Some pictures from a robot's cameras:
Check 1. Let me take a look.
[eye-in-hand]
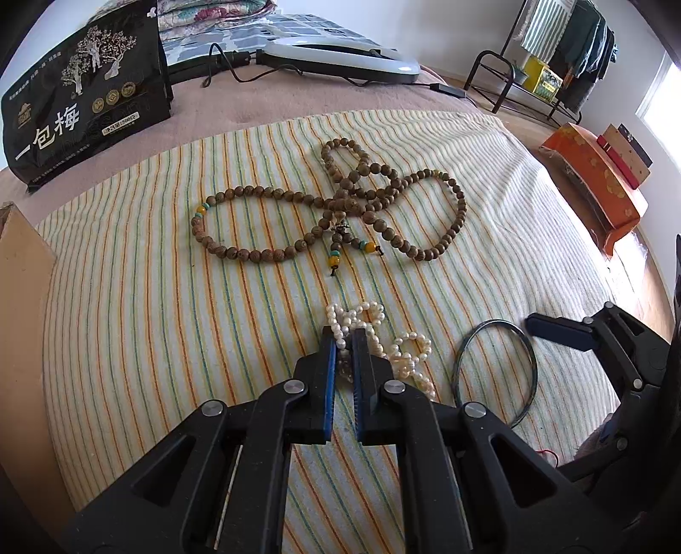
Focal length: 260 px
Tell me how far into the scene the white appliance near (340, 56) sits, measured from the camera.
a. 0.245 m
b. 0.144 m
a

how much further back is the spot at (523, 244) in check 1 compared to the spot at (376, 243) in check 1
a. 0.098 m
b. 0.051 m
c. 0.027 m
c

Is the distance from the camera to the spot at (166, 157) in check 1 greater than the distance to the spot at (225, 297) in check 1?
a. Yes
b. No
a

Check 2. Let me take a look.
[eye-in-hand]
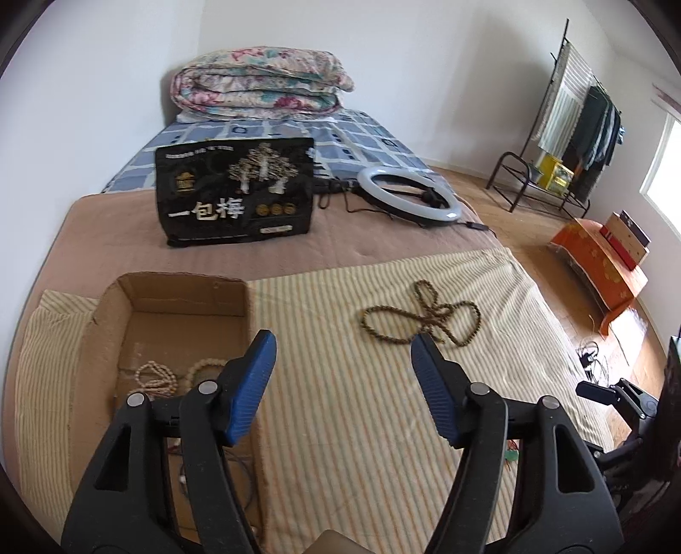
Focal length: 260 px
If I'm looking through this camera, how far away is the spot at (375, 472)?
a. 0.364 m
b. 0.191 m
b

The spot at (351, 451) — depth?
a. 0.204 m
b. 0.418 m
a

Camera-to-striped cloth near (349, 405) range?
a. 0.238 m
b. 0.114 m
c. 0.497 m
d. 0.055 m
a

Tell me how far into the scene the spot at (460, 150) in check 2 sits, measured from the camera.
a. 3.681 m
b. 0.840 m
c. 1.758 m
c

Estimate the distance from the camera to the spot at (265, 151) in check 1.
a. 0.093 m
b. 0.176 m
b

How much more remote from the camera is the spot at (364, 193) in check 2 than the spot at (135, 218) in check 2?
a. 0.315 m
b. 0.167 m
b

